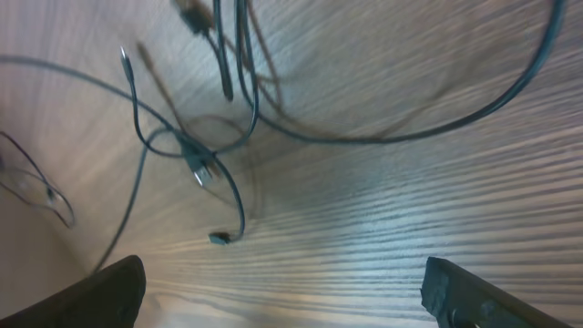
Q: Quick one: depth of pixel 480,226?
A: 0.174 metres
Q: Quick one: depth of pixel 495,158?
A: 0.153 metres
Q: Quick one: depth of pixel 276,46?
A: 0.189 metres
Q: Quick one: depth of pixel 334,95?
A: 0.184 metres
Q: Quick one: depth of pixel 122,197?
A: 0.421 metres
